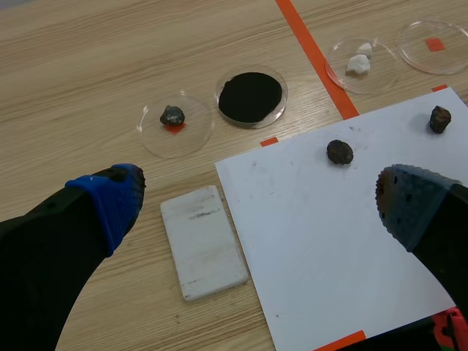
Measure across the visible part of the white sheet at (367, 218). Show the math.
True size ≈ 21.4 cm
Opposite edges: (337, 123), (402, 326)
Size in the image = √((402 − 337)² + (326 − 123)²) = 213 px
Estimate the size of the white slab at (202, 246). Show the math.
True size ≈ 10.2 cm
Opposite edges: (184, 194), (218, 291)
Size in the image = √((218 − 184)² + (291 − 194)²) = 103 px
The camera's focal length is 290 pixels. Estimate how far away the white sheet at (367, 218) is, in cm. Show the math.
Depth = focal length × true size ÷ size in the image = 290 × 21.4 ÷ 213 = 29.1 cm
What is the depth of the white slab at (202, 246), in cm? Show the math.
Depth = focal length × true size ÷ size in the image = 290 × 10.2 ÷ 103 = 28.7 cm
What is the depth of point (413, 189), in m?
0.086
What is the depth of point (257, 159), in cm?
32.6
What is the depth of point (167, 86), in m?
0.379
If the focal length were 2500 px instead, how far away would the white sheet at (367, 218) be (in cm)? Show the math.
Depth = focal length × true size ÷ size in the image = 2500 × 21.4 ÷ 213 = 251.2 cm
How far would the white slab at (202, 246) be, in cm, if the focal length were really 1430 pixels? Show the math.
Depth = focal length × true size ÷ size in the image = 1430 × 10.2 ÷ 103 = 141.6 cm
